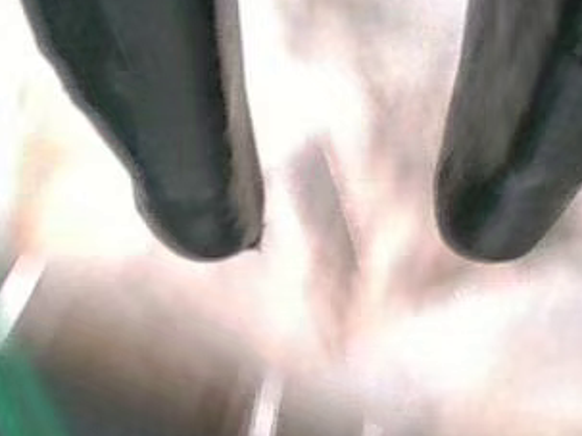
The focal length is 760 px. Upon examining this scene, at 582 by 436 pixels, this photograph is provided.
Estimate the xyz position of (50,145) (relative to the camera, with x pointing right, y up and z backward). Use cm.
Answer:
(-30.4, 9.0, -99.0)

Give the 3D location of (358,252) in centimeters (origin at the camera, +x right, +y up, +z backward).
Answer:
(9.2, -4.9, -106.2)

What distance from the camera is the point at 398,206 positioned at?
1008 millimetres

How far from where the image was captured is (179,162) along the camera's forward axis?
0.076m

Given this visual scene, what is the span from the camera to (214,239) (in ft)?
0.327

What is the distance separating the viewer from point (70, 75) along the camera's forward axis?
7.5 centimetres

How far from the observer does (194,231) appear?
97mm

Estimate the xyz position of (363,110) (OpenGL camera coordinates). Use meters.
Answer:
(0.087, 0.126, -0.934)

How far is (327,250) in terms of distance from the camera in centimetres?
106.5

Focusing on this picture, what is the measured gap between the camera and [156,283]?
1127 mm

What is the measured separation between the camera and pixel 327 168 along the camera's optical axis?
3.225ft

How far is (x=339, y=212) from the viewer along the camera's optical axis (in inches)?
40.30
